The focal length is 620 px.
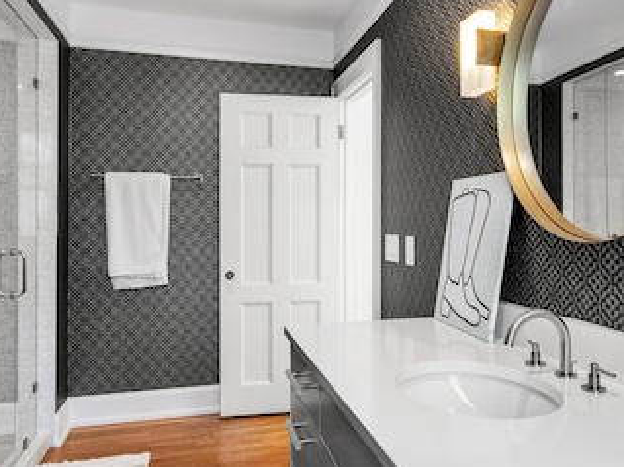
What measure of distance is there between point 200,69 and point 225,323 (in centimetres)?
156

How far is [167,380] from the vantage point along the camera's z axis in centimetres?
389

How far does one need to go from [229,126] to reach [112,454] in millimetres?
1886

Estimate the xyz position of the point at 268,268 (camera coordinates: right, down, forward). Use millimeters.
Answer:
(-246, 212, 3798)

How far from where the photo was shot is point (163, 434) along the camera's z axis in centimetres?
358

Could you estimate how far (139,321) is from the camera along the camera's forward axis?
12.6 feet

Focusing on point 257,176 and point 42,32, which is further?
point 257,176

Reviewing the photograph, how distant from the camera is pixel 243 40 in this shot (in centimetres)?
392

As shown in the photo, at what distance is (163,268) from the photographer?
12.5 ft

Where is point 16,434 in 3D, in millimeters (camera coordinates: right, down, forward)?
(-1321, 912, 2981)

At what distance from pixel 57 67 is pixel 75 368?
1.71 metres

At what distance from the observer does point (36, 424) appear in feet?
10.7

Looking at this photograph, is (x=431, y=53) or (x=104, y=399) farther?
(x=104, y=399)

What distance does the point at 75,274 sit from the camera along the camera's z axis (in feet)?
12.4

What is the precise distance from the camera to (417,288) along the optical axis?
244 cm

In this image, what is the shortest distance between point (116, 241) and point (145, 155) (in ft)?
1.78

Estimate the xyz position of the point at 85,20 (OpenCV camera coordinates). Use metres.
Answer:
(-1.29, -1.24, 3.72)

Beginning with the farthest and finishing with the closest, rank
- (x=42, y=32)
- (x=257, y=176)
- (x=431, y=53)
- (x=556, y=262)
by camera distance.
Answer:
(x=257, y=176) → (x=42, y=32) → (x=431, y=53) → (x=556, y=262)

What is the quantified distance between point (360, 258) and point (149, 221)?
1342 millimetres

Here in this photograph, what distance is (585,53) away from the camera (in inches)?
53.6

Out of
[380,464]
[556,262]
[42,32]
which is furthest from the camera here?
[42,32]

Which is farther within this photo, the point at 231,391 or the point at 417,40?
the point at 231,391

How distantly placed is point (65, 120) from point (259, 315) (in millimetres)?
1568
